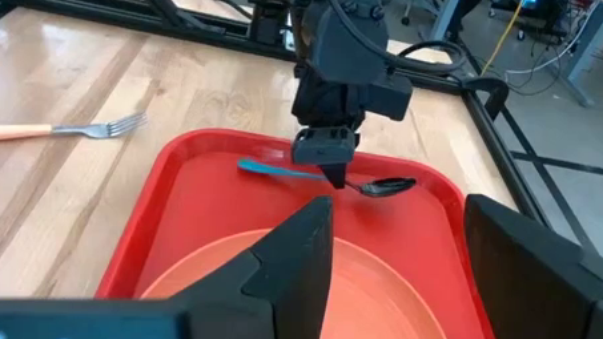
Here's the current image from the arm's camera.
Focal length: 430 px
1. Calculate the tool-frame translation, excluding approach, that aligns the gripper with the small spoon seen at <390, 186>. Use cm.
2.9 centimeters to the right and 17.2 centimeters down
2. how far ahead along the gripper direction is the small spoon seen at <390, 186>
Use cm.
35.0 centimeters
